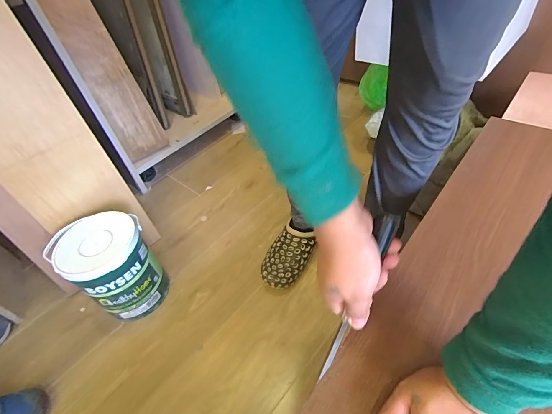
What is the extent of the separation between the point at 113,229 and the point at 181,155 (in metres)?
0.580

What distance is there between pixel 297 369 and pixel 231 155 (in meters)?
0.815

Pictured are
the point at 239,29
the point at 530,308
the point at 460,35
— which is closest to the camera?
the point at 530,308

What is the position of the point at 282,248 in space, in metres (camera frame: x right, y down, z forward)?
(0.015, 0.104, 0.781)

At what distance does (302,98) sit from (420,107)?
26.4 cm

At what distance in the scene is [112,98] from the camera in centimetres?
94.1

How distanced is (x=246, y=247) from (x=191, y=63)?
794mm

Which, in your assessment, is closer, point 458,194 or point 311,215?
point 311,215

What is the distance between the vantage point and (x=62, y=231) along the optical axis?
689mm

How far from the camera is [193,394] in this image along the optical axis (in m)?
0.625

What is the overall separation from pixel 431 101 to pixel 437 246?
0.214 metres

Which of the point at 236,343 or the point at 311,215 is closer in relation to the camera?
the point at 311,215

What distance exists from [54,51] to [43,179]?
0.317 m

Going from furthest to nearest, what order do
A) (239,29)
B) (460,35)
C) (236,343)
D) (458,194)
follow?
(236,343) → (458,194) → (460,35) → (239,29)

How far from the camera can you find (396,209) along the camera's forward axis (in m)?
0.637

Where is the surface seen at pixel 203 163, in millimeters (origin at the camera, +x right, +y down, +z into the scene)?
(-278, -167, 1190)

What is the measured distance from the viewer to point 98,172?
737 mm

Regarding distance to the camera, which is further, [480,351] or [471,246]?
[471,246]

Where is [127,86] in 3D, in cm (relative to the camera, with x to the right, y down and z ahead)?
(-45.9, -37.3, 96.3)

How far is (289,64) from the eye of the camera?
0.267 meters

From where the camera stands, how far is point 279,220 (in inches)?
36.46

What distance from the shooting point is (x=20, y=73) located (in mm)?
588

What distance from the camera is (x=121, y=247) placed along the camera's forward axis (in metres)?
0.642
